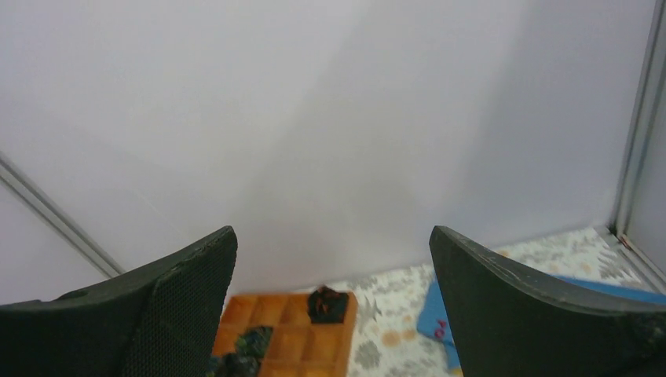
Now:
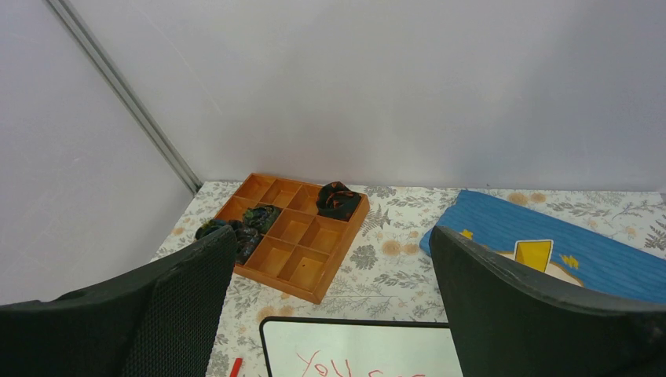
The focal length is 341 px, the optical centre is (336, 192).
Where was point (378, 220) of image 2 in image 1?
[370, 312]
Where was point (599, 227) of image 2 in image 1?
[560, 269]
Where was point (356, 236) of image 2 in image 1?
[354, 335]
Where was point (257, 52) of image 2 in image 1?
[224, 186]
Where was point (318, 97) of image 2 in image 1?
[288, 213]
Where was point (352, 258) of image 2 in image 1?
[356, 360]
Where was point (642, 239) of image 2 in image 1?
[597, 271]
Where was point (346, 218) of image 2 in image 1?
[340, 320]
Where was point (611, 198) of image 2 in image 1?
[559, 241]
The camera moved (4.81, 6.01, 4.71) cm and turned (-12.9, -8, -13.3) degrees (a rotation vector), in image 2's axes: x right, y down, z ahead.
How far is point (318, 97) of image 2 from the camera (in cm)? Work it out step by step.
Same point in image 1: (288, 213)
Lens distortion: small
With the camera's turn undone = (288, 213) rotated by (12.9, 8, 13.3) degrees = (341, 130)
Parallax in y = 130 − 97 = 33 px
Pixels from centre = 130 − 192 = -62 px
Depth = (focal length × move down − pixels from centre × move ahead) ÷ parallax = (341 × 6.01 − (-62) × 4.71) ÷ 33 = (2049.41 − (-292.02)) ÷ 33 = 2341.43 ÷ 33 = 71.0 cm
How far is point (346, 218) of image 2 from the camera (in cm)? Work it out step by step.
Same point in image 1: (340, 320)
Lens distortion: small
With the camera's turn undone = (340, 320) rotated by (12.9, 8, 13.3) degrees = (367, 242)
Parallax in y = 242 − 218 = 24 px
Pixels from centre = 242 − 192 = 50 px
Depth = (focal length × move down − pixels from centre × move ahead) ÷ parallax = (341 × 6.01 − 50 × 4.71) ÷ 24 = (2049.41 − 235.5) ÷ 24 = 1813.91 ÷ 24 = 75.6 cm
